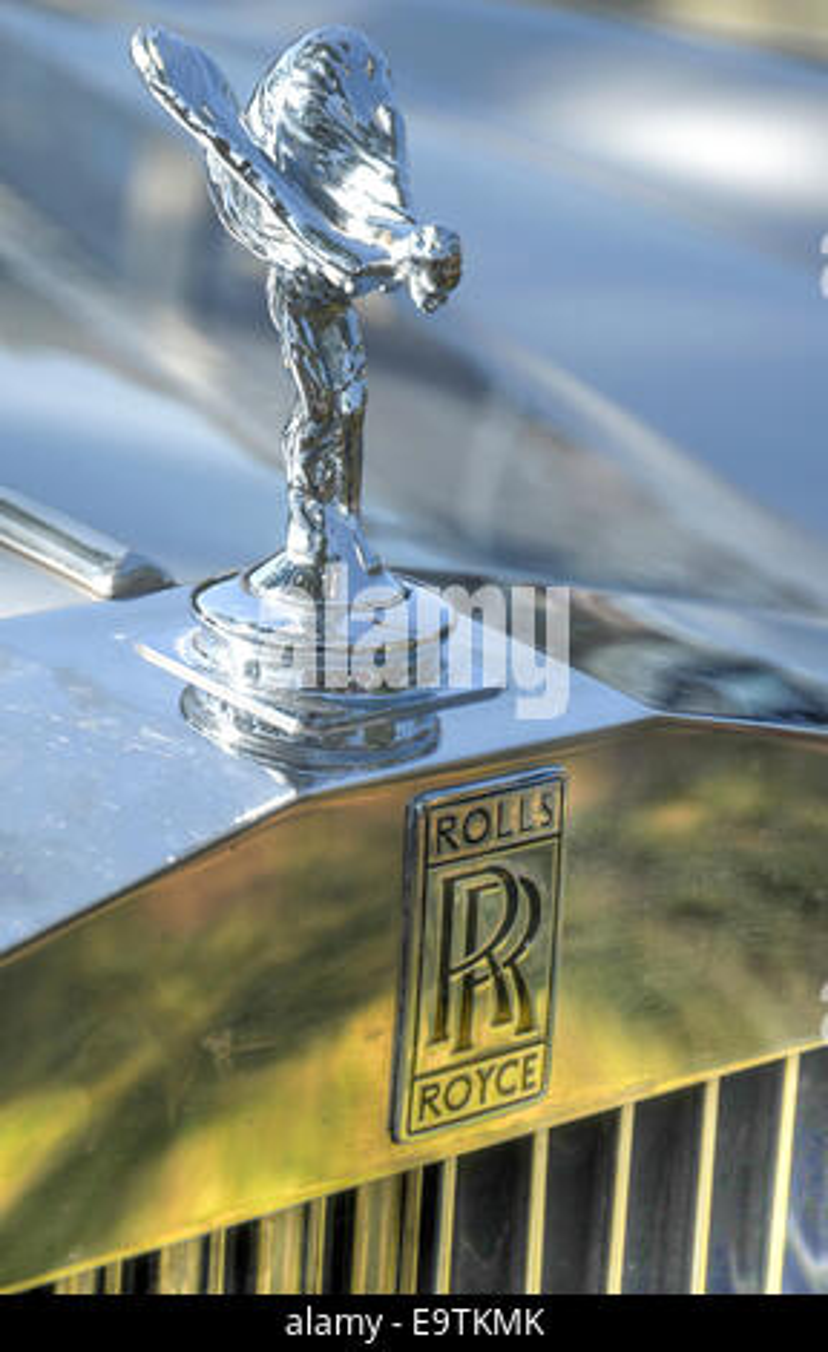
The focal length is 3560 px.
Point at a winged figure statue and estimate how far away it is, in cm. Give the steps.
Pixel: (311, 251)
Edge pixels: (288, 50), (352, 585)
Size in pixels = √((352 − 288)² + (585 − 50)²) = 539 px
Physical size ≈ 9.5 cm
Depth = focal length × physical size ÷ size in pixels = 3560 × 9.5 ÷ 539 = 62.7 cm
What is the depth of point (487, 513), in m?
0.849
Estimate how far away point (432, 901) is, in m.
0.636
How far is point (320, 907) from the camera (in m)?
0.623
